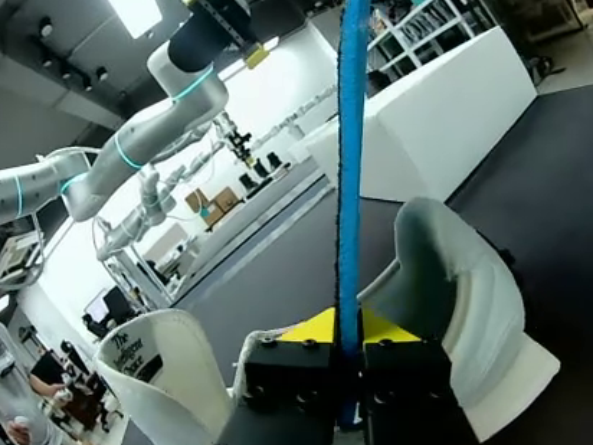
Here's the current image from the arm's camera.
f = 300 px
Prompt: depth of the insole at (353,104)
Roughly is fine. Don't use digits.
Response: eighty-three millimetres

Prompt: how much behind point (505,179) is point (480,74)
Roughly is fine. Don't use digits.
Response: forty-eight millimetres

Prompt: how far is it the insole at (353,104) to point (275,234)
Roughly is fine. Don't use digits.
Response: seven hundred ninety-five millimetres

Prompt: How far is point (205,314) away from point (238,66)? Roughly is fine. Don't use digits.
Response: four thousand five hundred twenty-nine millimetres

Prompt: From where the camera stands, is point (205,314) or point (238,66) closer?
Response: point (205,314)

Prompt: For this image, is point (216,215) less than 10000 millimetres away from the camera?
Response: yes

